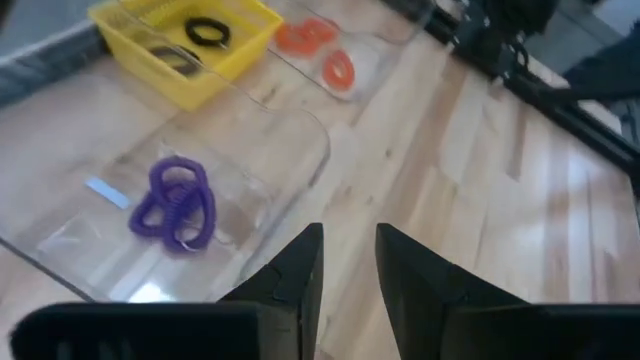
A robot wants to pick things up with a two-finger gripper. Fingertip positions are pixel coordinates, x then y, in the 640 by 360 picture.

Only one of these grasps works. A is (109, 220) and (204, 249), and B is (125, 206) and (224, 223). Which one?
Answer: B

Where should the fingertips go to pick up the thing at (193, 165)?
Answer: [[132, 186], [230, 213]]

